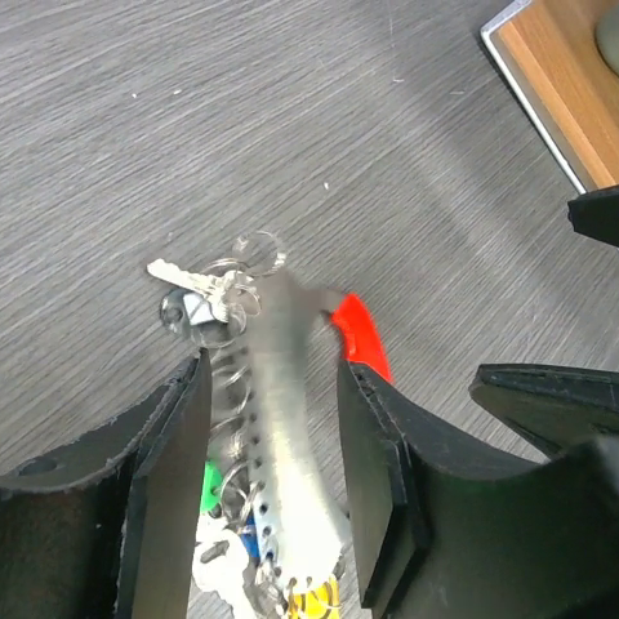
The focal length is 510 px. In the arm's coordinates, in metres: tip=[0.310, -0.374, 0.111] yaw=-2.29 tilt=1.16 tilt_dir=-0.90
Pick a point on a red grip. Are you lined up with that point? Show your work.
Red grip: at (352, 319)
Going straight down, the gripper lands at: (199, 396)
Gap right in the picture ≈ 0.079 m
Gap up in the picture ≈ 0.043 m
Picture right, in the arm's axes = (cos(yaw), sin(yaw)) = (cos(-2.29), sin(-2.29)) = (-0.659, -0.752)
Picture up, in the arm's axes = (-sin(yaw), cos(yaw)) = (0.752, -0.659)
Move = gap right × picture right + gap up × picture up = 0.079 × (-0.659, -0.752) + 0.043 × (0.752, -0.659) = (-0.020, -0.088) m
Goal = tip + move = (0.310, -0.374) + (-0.020, -0.088) = (0.290, -0.462) m
Length of the move = √((-0.020)² + (-0.088)²) = 0.090 m
Lined up (within 0.02 m)? 0.090 ≥ 0.02, so no
